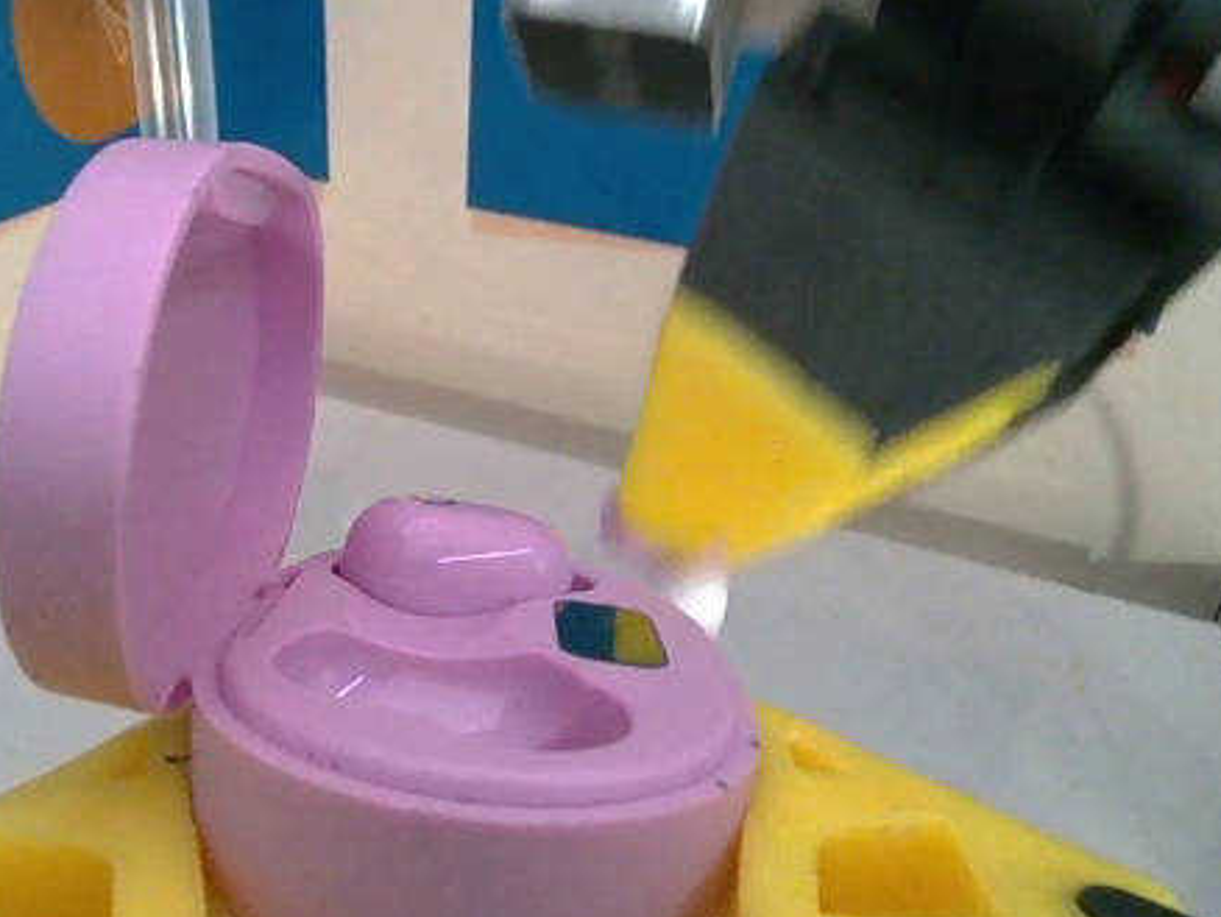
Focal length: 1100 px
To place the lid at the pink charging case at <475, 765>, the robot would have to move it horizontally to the right in the image.
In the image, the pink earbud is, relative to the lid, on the right.
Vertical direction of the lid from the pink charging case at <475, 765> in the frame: up
